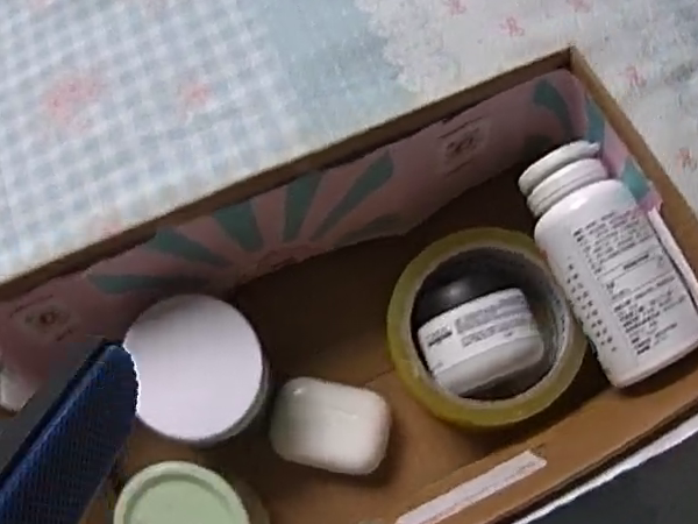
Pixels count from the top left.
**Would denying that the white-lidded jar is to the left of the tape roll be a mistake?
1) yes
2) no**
1)

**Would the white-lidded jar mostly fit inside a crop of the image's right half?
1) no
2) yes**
1)

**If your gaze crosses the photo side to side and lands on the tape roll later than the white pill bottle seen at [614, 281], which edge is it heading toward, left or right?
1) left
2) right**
1)

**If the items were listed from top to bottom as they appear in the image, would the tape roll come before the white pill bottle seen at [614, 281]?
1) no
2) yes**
1)

